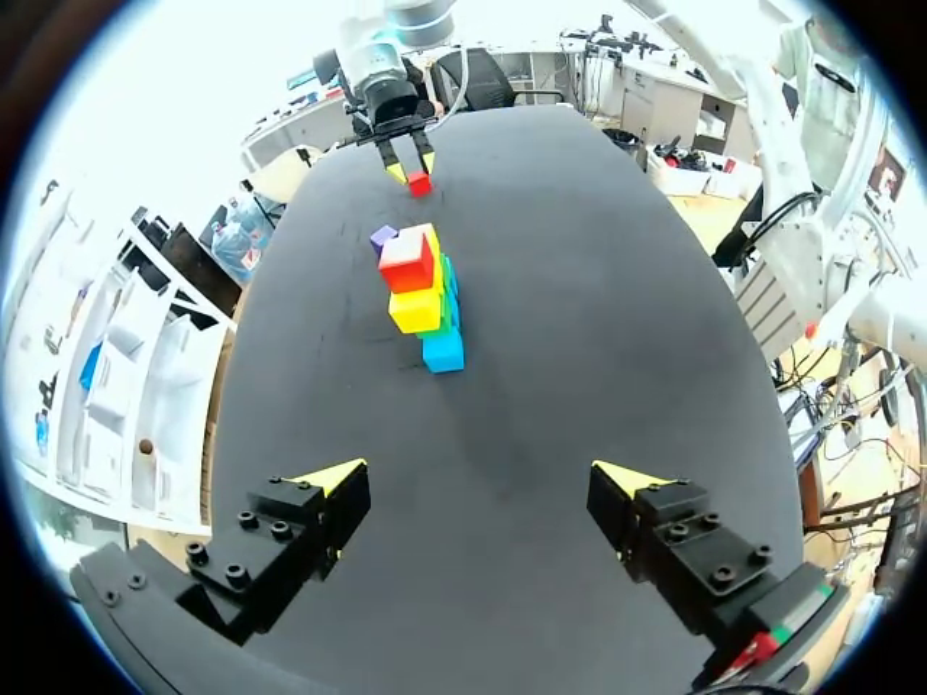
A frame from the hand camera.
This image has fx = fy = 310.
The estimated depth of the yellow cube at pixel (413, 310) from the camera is 20.8 centimeters.
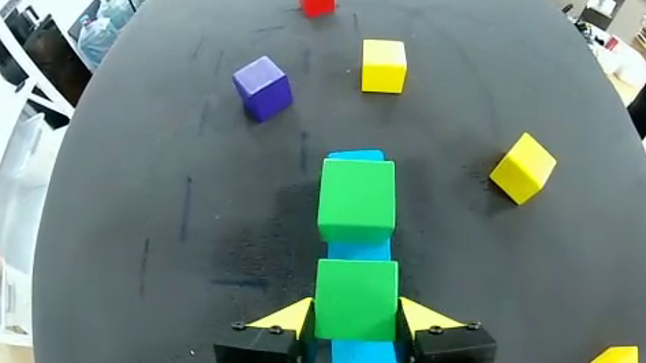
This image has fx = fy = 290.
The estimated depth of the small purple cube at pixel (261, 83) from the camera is 17.5 centimeters.
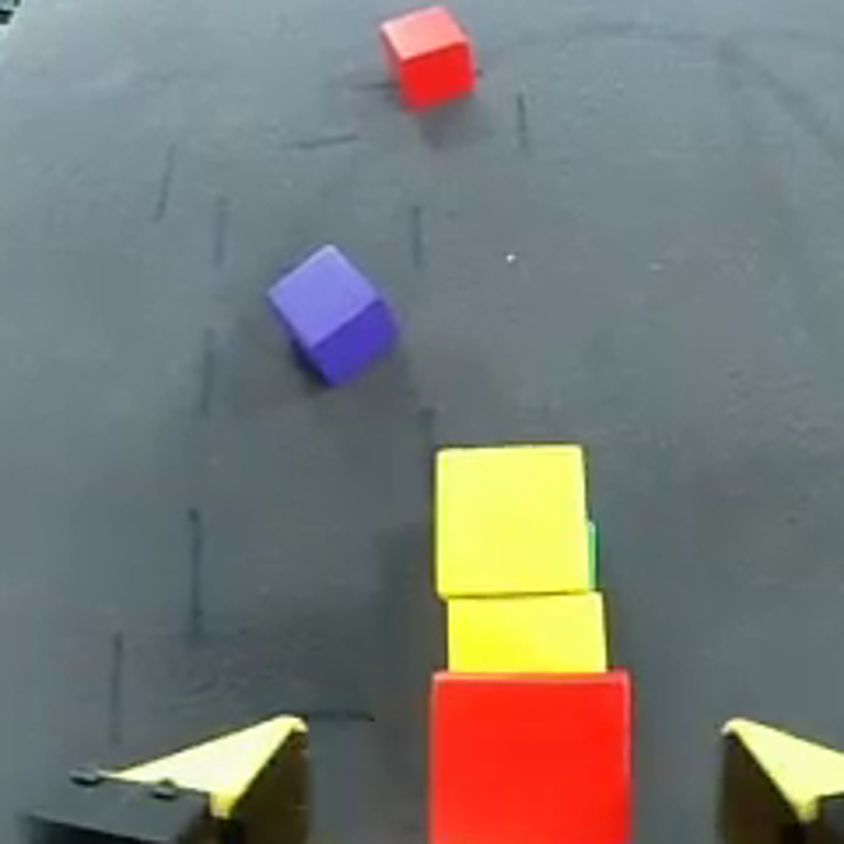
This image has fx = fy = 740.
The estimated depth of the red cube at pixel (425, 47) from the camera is 27.4 centimeters.
